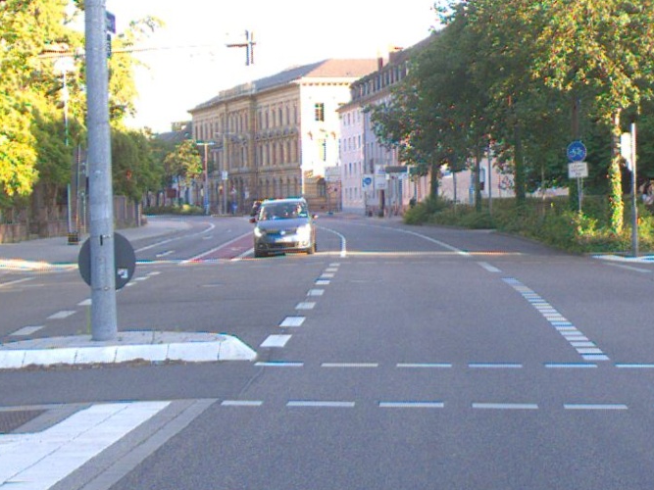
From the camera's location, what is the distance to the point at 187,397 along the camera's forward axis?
12.6 m

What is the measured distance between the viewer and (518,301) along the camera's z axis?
23631 mm

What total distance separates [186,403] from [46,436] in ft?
6.04

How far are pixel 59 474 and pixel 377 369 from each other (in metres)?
5.77

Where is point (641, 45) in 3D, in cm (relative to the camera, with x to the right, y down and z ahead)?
(844, -510, 4182)

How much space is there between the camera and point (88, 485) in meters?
8.71

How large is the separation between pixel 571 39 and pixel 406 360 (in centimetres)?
2695

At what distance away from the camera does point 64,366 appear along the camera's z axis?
15.6m

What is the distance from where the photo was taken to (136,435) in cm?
1046

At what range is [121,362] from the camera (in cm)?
1558

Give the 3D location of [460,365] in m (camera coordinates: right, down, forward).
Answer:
(1.26, 1.08, 14.93)

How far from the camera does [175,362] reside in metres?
15.5

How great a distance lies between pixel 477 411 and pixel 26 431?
126 inches

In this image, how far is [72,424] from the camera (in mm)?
11059

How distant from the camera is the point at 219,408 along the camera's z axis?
39.0 ft

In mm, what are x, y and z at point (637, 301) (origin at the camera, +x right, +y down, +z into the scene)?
(4637, 808, 23360)

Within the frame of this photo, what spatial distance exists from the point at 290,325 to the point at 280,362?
4.52 metres
